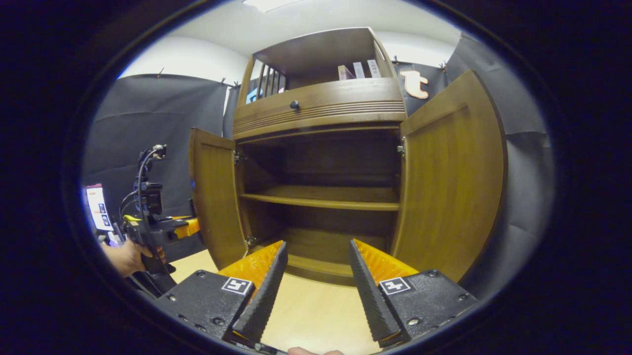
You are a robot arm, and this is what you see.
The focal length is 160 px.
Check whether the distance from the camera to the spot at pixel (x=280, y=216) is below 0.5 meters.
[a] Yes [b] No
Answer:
b
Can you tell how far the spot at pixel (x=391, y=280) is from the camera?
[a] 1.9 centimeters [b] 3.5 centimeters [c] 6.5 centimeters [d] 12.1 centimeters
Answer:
c
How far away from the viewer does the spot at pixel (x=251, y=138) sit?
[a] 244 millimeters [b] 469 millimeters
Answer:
b
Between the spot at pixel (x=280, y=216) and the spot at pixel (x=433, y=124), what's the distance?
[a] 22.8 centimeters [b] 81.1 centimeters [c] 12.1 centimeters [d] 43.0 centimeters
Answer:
b
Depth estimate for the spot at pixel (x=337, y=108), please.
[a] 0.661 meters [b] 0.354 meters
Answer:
b
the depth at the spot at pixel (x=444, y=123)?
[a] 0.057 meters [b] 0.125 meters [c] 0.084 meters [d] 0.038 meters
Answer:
b
